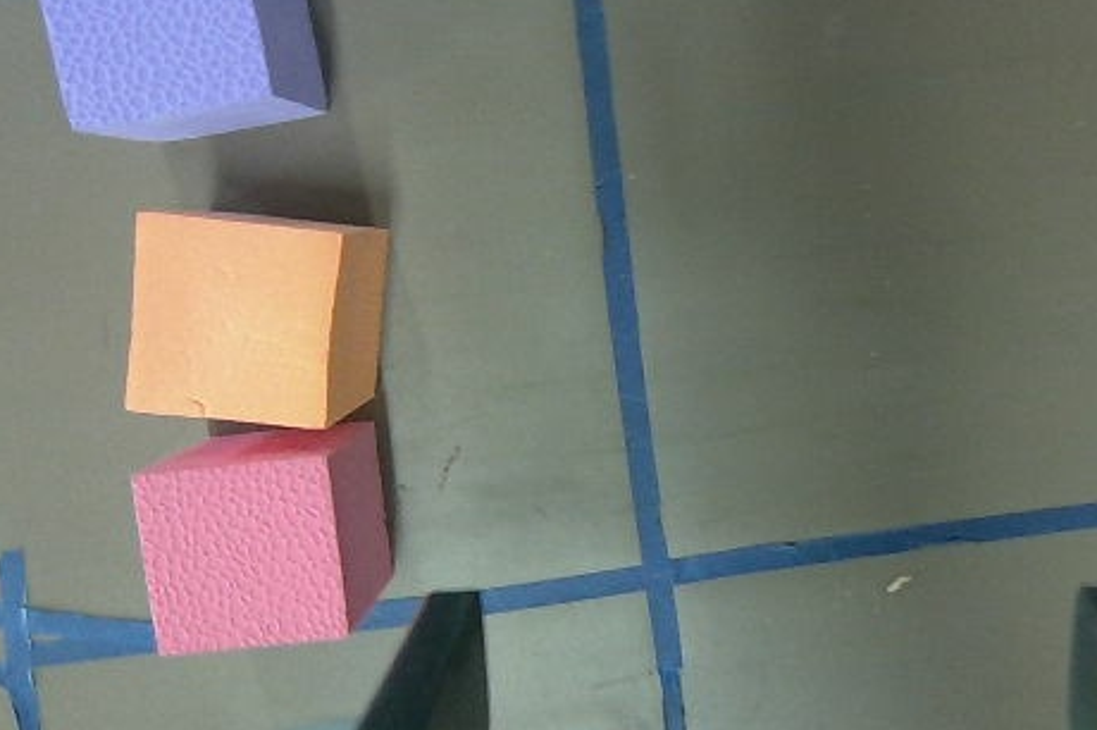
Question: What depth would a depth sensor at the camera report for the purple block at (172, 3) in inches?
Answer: 12.2 in

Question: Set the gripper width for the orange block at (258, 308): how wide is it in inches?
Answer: 3.0 in

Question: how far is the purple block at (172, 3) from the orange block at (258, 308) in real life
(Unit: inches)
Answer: 3.5 in

